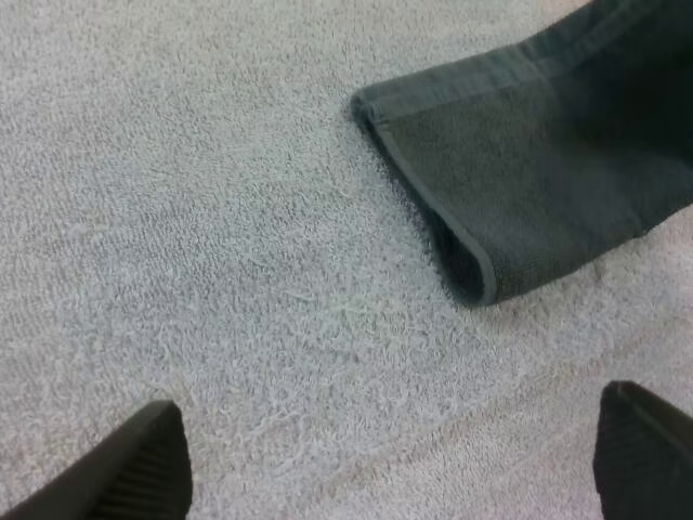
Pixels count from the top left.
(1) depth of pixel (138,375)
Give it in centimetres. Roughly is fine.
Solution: 25 cm.
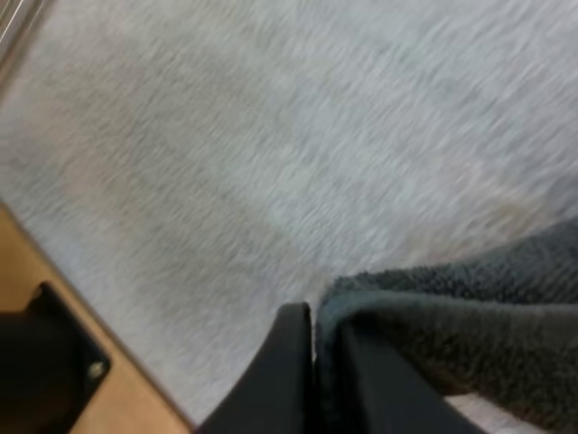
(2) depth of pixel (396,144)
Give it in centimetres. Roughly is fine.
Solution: 25 cm.
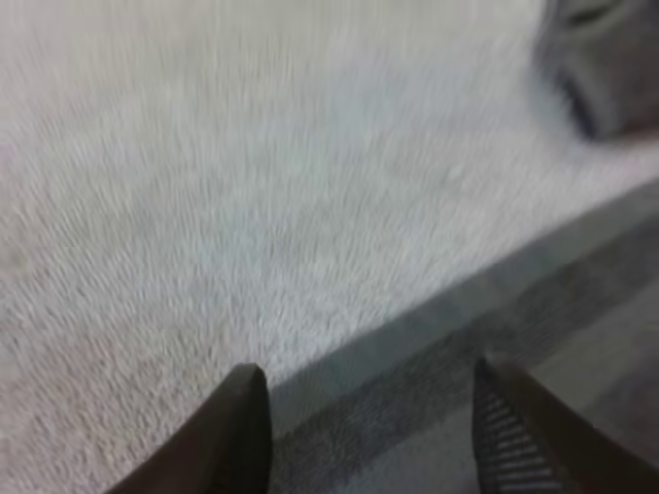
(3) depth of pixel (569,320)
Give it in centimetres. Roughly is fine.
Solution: 24 cm.
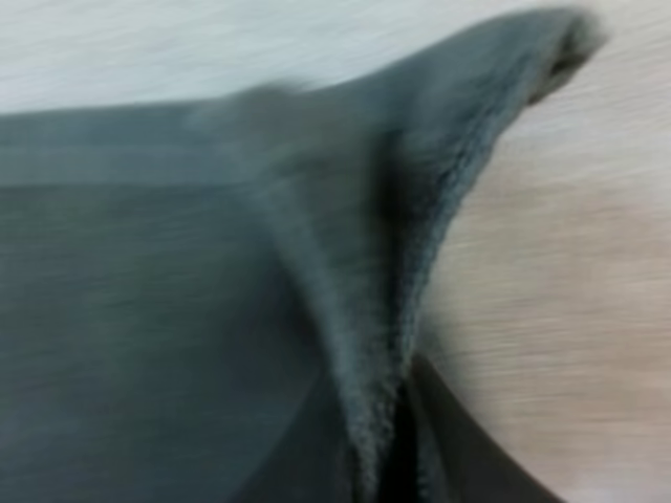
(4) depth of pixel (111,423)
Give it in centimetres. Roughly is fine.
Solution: 16 cm.
